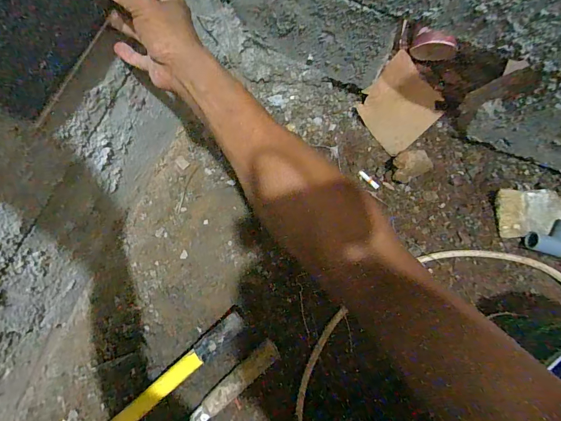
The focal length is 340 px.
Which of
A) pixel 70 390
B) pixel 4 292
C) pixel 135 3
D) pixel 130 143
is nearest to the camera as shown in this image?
pixel 135 3

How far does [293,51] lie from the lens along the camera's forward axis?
1.870ft

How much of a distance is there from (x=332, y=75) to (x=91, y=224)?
44.3cm

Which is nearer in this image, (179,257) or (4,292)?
(4,292)

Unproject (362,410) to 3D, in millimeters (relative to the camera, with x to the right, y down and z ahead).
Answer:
(115, 281, 501)

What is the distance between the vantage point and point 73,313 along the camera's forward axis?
0.53 meters

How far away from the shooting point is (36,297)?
17.02 inches

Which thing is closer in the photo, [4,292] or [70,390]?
[4,292]

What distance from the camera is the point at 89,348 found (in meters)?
0.53

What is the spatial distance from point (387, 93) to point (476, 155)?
0.18 m

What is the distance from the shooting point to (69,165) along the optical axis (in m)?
0.38

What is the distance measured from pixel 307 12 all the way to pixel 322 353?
501 millimetres

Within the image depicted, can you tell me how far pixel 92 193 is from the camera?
1.460ft

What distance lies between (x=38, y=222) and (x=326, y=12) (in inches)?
17.50

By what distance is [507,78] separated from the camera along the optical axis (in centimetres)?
42.4

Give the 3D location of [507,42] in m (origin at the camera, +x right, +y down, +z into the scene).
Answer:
(0.249, -0.185, 0.373)

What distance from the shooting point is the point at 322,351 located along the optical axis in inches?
21.08

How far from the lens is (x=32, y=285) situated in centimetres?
41.5

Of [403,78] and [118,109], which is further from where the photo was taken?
[403,78]

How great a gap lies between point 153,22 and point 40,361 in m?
0.52

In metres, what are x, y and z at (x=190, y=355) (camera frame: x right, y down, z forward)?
(-0.129, 0.205, 0.490)

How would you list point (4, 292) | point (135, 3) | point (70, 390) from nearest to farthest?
point (135, 3) → point (4, 292) → point (70, 390)

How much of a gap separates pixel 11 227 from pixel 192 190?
0.895 ft
